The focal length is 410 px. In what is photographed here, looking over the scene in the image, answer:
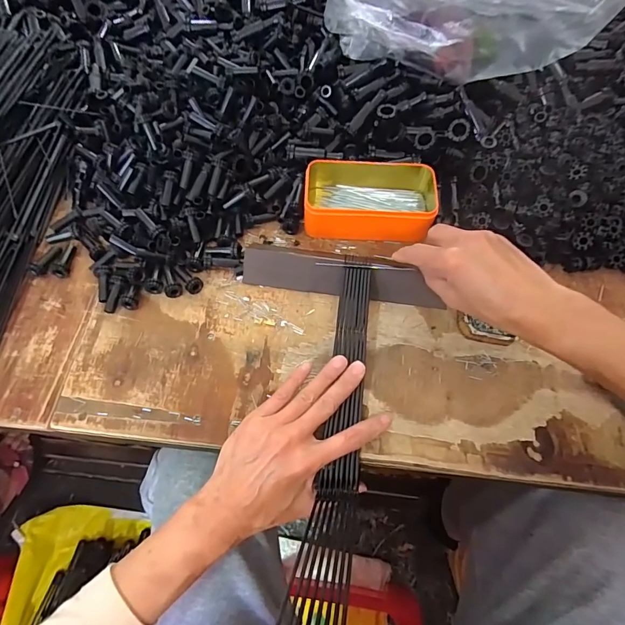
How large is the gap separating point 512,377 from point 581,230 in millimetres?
180

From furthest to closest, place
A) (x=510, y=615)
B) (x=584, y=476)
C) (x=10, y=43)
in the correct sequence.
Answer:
(x=10, y=43) → (x=510, y=615) → (x=584, y=476)

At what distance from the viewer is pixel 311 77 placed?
0.50 m

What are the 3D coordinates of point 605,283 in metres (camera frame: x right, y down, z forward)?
(0.321, -0.032, 0.446)

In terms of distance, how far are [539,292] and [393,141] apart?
9.99 inches

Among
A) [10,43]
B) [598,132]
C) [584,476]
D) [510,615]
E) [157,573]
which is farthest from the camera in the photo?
[10,43]

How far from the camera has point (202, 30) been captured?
546 mm

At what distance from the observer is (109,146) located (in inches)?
17.68

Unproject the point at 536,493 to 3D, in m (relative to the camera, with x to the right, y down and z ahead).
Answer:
(0.245, 0.198, 0.446)

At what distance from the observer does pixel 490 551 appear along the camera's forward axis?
1.523ft

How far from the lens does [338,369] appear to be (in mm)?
378

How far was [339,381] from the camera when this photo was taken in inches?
14.75

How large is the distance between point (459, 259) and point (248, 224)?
0.24m

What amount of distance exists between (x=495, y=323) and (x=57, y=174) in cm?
49.5

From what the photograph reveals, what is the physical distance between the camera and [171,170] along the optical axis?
0.44 m

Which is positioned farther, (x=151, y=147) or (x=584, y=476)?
(x=151, y=147)

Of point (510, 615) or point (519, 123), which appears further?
point (519, 123)

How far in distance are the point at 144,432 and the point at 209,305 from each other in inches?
5.45

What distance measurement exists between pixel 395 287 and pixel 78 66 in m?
0.48

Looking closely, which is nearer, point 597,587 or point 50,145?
point 597,587

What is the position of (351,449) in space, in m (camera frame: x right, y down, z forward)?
(0.034, 0.118, 0.353)

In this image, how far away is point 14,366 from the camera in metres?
0.39

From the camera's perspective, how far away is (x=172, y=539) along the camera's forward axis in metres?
0.32
